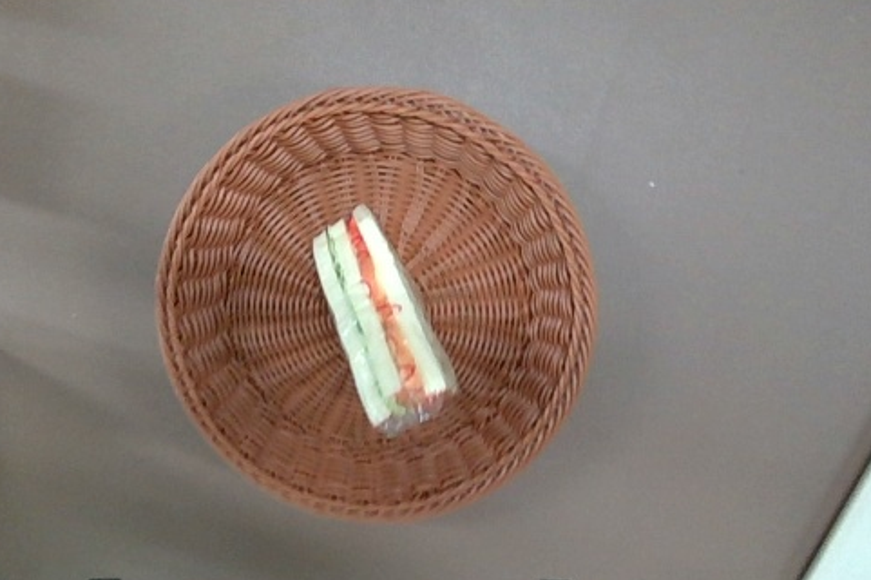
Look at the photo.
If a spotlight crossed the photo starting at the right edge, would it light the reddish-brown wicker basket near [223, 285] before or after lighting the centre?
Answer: After.
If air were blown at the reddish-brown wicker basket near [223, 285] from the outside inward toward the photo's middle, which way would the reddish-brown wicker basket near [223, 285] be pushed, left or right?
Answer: Right.
